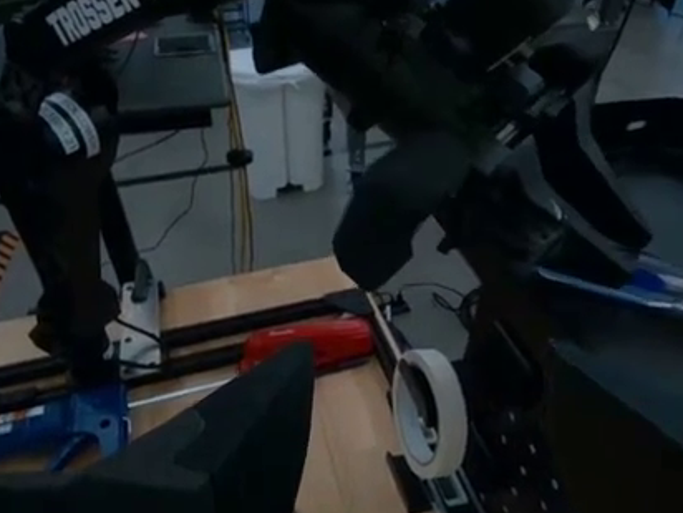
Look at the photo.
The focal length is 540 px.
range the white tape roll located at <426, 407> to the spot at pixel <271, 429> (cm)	35.0
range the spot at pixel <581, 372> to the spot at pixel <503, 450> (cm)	41.9
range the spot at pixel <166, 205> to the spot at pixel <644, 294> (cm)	243.7
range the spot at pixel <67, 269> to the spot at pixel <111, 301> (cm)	9.0
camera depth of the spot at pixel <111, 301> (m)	0.616
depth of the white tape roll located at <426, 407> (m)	0.406
